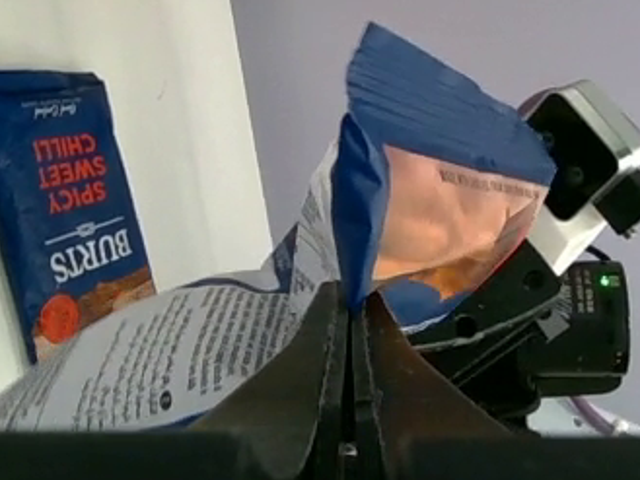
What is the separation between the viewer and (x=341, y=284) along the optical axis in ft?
0.45

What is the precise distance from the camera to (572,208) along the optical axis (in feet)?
0.96

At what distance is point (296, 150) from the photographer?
2.936 feet

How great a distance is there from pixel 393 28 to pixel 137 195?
0.39 metres

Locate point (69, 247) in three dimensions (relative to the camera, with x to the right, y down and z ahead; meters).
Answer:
(-0.158, 0.004, 0.491)

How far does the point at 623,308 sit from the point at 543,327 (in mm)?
79

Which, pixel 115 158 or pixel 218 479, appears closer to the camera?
pixel 218 479

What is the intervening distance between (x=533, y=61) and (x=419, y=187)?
71.2 centimetres

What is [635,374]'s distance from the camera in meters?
0.78

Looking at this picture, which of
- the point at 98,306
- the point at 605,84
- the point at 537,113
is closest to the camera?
the point at 537,113

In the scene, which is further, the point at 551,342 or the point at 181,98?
the point at 181,98

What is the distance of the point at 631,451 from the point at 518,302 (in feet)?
0.80

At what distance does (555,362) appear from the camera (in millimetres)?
353

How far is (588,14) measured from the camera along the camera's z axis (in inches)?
30.30

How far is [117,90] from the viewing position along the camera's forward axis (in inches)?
23.75

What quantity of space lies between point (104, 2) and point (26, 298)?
0.27 metres

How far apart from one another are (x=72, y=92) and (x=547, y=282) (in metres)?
0.37

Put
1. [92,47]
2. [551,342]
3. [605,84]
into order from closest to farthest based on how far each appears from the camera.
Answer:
[551,342]
[92,47]
[605,84]

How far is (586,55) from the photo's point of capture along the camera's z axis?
2.539 feet

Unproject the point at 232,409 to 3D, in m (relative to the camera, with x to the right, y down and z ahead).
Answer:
(-0.010, 0.019, 0.086)

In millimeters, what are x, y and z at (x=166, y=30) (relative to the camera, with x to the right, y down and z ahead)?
(-138, -190, 686)

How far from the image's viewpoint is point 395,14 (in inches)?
33.13

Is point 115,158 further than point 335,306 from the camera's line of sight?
Yes
